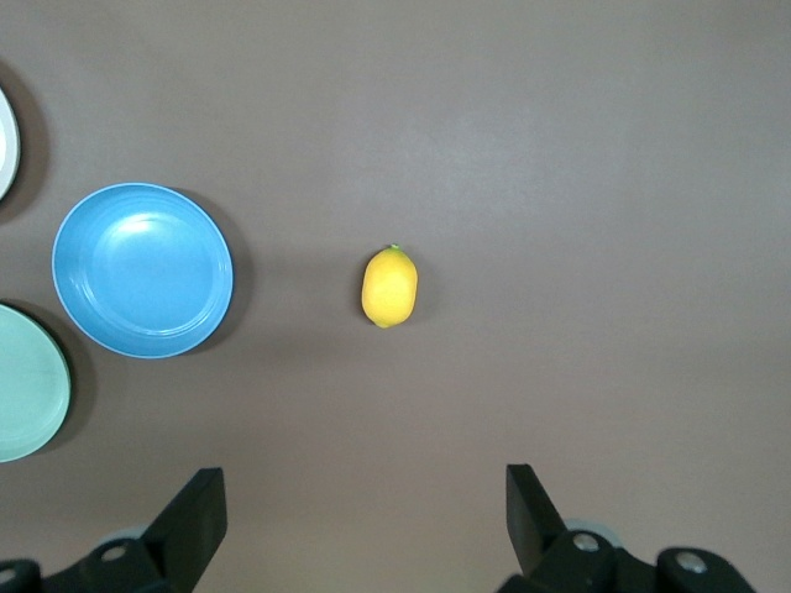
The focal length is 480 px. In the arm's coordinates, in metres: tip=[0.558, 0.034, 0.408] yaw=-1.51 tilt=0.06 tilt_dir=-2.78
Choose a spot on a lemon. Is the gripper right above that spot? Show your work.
Lemon: pixel (389, 285)
Where the gripper would land: (379, 298)
Error right in the image ≈ 0.012 m
Error up in the image ≈ 0.013 m
Image right, in the arm's axes = (cos(yaw), sin(yaw)) = (cos(-1.51), sin(-1.51)) = (0.061, -0.998)
Image up, in the arm's axes = (-sin(yaw), cos(yaw)) = (0.998, 0.061)
Move = error right × image right + error up × image up = 0.012 × (0.061, -0.998) + 0.013 × (0.998, 0.061) = (0.014, -0.011) m
New position = tip + move = (0.558, 0.034) + (0.014, -0.011) = (0.572, 0.023) m
Length of the move = √(0.014² + (-0.011)²) = 0.018 m
Lined up (within 0.02 m)? 0.018 < 0.02, so yes
